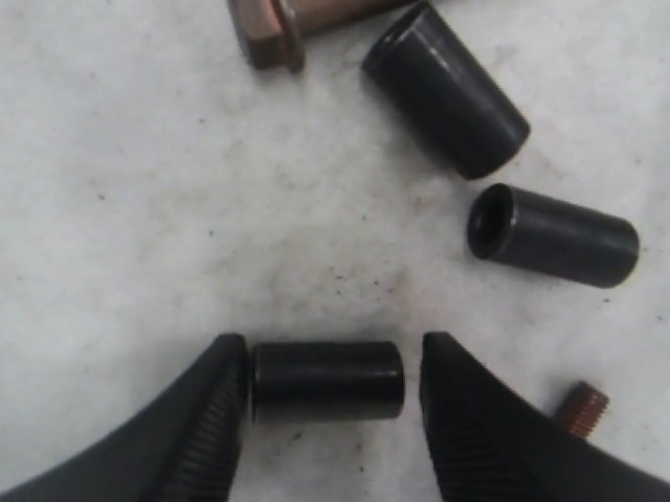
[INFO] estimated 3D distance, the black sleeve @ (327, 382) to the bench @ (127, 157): 2.6 in.
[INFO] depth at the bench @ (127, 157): 4.3 in.
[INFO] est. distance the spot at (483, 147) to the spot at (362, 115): 1.1 in.
